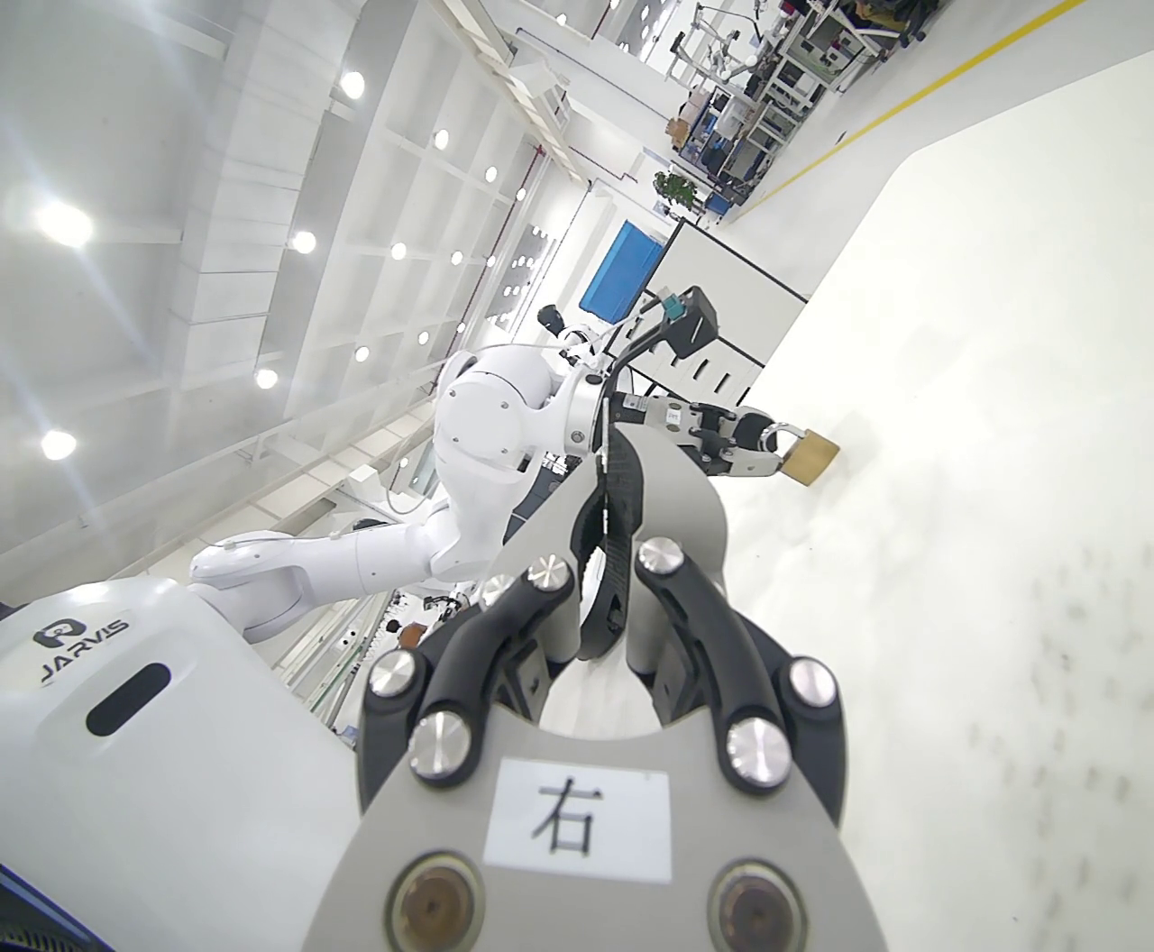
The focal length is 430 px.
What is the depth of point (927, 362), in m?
0.31
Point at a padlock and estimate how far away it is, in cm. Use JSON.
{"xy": [811, 454], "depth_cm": 36.3}
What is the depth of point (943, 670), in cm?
19.3
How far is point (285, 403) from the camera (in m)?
4.40
